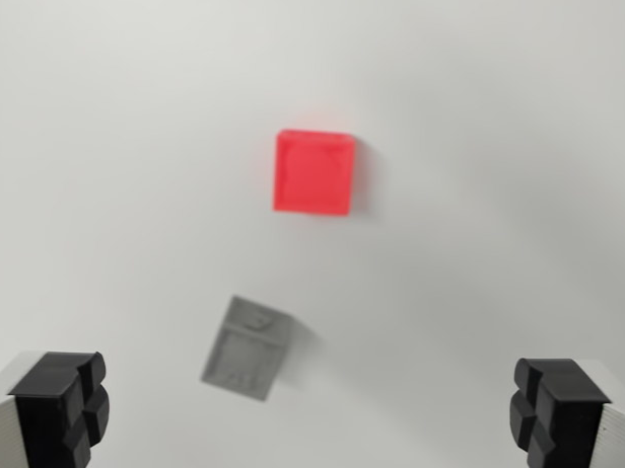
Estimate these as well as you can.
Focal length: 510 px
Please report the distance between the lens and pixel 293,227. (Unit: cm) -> 42.2
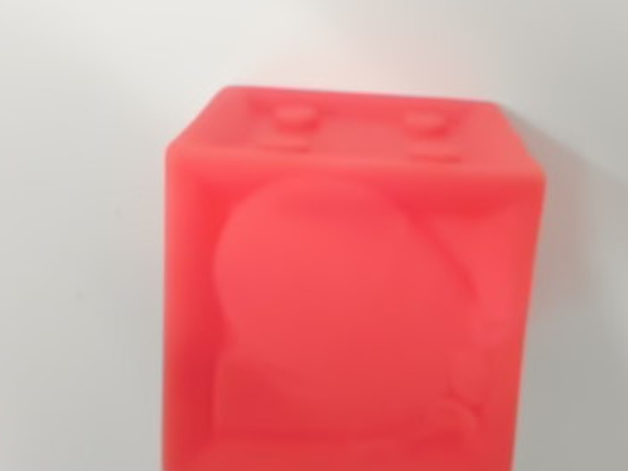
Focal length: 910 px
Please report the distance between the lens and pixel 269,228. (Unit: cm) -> 13.2
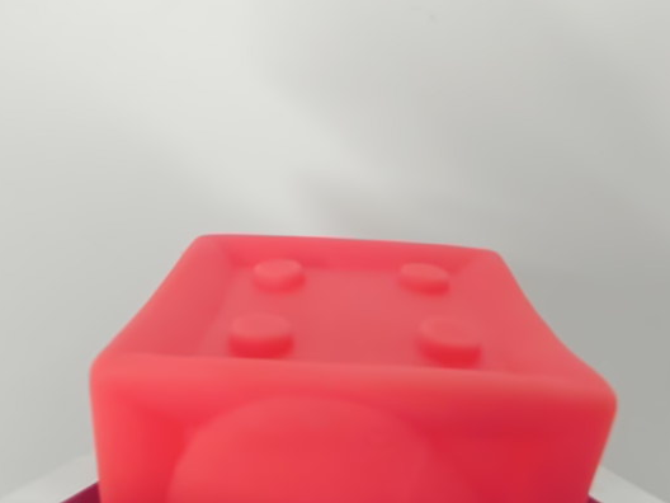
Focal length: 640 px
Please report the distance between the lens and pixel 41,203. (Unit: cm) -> 18.8
